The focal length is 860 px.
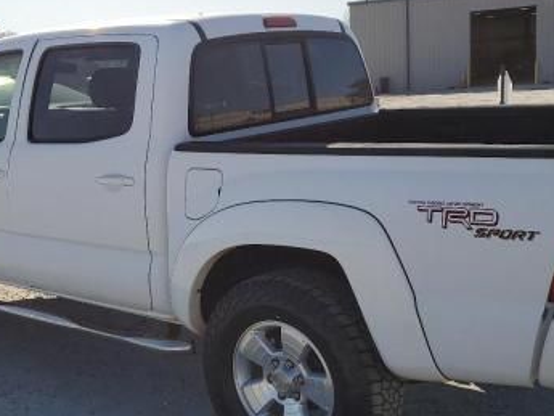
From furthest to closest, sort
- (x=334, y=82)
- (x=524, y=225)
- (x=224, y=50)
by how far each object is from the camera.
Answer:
(x=334, y=82) > (x=224, y=50) > (x=524, y=225)

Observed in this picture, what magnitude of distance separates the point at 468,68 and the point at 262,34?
35.9m

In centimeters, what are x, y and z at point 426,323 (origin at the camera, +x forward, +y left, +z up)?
(323, -56, -44)

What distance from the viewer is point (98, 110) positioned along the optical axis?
4354mm

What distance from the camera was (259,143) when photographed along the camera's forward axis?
3.68 metres

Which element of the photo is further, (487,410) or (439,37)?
(439,37)

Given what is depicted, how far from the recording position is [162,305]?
416 cm

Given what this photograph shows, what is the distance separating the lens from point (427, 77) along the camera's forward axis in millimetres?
39972

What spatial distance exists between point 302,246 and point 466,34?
3700 cm

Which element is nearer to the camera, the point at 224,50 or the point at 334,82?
the point at 224,50

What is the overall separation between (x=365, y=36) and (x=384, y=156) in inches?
1537

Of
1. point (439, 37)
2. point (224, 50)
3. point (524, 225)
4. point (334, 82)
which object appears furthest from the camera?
point (439, 37)

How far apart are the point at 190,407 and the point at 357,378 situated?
150 centimetres

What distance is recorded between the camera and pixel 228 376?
3846 mm

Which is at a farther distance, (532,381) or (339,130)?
(339,130)

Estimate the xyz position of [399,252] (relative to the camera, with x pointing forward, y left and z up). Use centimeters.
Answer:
(323, -46, -17)

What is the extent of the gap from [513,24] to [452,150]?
3936cm

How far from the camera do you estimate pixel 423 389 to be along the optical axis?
468 cm

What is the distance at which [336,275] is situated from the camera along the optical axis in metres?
3.62

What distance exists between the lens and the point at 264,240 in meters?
3.59

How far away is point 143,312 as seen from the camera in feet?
14.1

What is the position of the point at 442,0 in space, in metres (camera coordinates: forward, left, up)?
(38.90, -7.33, 9.16)

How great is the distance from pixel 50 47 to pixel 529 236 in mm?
2883
